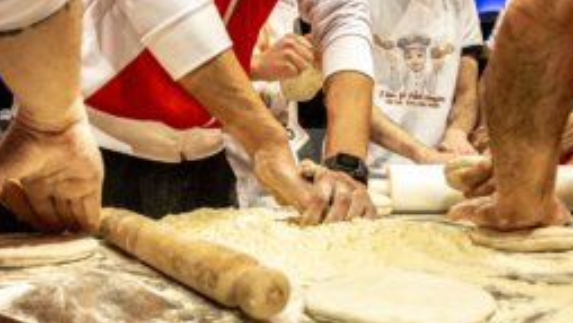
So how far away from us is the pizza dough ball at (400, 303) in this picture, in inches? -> 40.6
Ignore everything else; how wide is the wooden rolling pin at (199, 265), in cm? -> 5.1
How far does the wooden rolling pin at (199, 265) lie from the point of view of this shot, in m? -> 1.091
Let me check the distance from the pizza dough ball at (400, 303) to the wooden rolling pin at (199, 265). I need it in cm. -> 21.9
